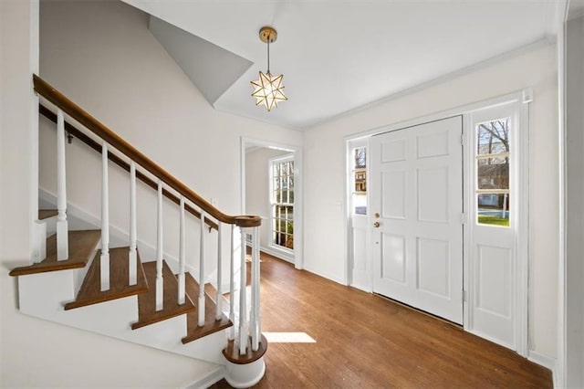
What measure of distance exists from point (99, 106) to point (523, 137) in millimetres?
3596

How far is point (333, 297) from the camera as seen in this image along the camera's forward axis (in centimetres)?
268

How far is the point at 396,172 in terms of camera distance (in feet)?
8.26

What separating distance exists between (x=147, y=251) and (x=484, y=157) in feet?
10.7

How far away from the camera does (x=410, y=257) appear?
242 centimetres

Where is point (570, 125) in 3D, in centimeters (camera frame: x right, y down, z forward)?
(137, -34, 108)

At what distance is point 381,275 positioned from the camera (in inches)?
106

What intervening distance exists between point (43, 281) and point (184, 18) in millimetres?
1680

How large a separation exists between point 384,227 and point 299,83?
189cm

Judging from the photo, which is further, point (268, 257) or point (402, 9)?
point (268, 257)

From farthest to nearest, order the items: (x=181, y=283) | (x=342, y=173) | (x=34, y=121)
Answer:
(x=342, y=173) → (x=181, y=283) → (x=34, y=121)

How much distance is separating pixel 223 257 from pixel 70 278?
5.95 ft

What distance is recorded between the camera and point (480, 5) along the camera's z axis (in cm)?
134

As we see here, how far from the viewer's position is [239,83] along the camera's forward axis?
224 centimetres

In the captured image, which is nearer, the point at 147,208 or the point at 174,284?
the point at 174,284

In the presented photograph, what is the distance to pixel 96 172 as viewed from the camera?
204 centimetres

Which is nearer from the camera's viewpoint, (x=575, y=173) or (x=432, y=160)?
(x=575, y=173)

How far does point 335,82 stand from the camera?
7.32 ft

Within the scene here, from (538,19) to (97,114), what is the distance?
3.46m

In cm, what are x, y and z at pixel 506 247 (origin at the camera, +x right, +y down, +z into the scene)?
(175, 44, 180)

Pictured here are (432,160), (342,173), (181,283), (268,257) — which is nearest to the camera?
(181,283)

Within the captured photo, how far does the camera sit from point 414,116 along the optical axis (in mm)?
2324

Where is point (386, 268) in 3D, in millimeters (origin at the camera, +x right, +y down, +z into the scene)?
(1132, 891, 2643)
